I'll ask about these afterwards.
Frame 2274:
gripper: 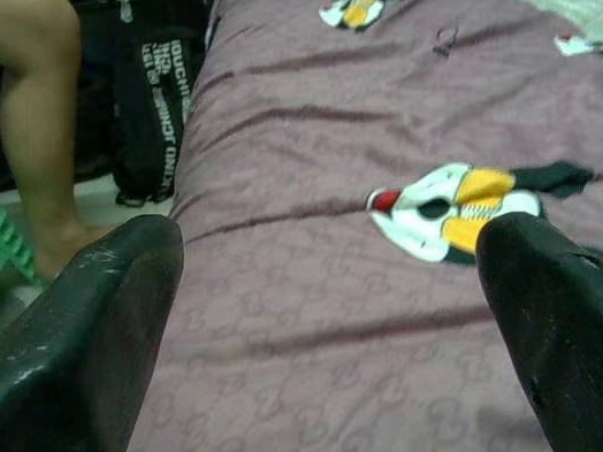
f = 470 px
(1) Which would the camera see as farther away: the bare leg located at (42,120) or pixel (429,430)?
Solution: Looks like the bare leg located at (42,120).
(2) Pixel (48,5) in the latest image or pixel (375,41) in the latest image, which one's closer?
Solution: Pixel (375,41) in the latest image, I think.
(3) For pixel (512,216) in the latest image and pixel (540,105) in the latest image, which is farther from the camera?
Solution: Pixel (540,105) in the latest image is the more distant one.
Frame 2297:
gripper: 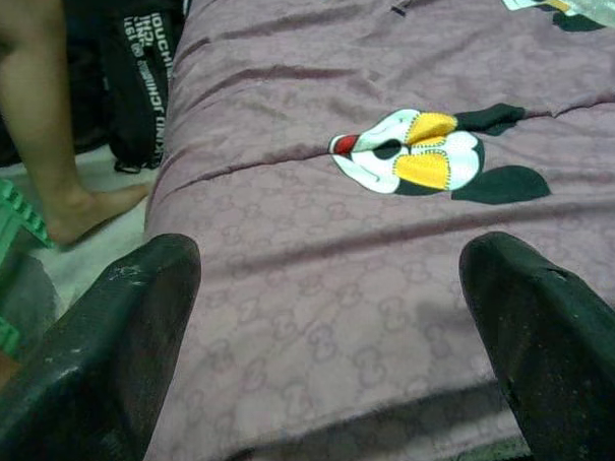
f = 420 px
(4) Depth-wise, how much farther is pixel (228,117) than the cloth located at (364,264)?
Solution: by 15.3 cm
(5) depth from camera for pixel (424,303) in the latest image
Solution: Depth: 18.8 cm.
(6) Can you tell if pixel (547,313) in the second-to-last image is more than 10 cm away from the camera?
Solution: No
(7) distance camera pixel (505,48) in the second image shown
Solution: The camera is 38.1 cm from pixel (505,48) in the second image shown.
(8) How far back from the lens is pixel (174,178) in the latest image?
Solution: 32.9 cm from the camera.
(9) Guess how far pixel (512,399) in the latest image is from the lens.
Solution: Looks like 7.8 cm.
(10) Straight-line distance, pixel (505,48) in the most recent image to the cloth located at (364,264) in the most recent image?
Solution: They're about 29.2 cm apart.
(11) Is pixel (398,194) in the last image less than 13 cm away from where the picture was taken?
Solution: No
